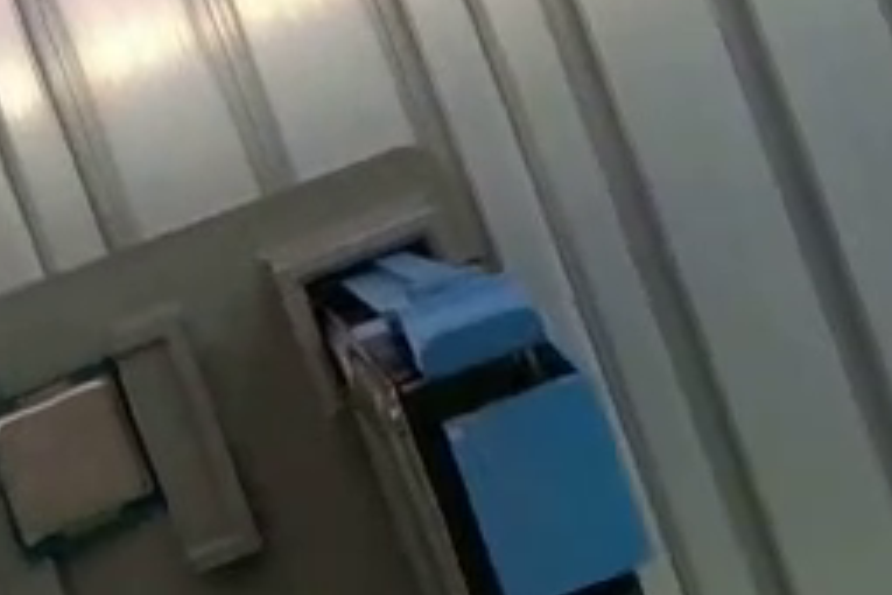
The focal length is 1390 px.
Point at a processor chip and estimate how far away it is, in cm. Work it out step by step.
Location: (61, 460)
Edges: (42, 395), (96, 528)
Apparent span = sqrt((96 - 42)^2 + (528 - 395)^2) = 144 px
Real span ≈ 3.3 cm
Depth = focal length * real span / apparent span = 1390 * 3.3 / 144 = 31.9 cm
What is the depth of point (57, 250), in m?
0.338
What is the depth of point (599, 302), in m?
0.340
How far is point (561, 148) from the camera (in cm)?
34.1
